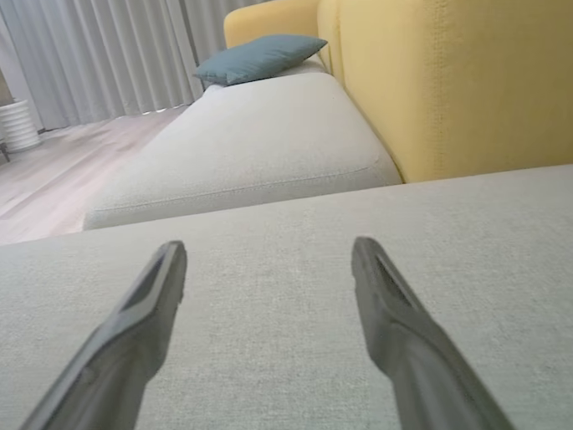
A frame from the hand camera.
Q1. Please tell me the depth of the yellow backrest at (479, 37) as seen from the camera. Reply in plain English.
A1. Roughly 0.51 meters.

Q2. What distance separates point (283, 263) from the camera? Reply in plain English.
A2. I'd say 0.34 meters.

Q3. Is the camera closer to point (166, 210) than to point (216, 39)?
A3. yes

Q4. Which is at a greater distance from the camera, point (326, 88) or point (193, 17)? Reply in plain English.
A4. That's point (193, 17).

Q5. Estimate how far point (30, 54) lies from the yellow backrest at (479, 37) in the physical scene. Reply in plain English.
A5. Just about 4.26 meters.

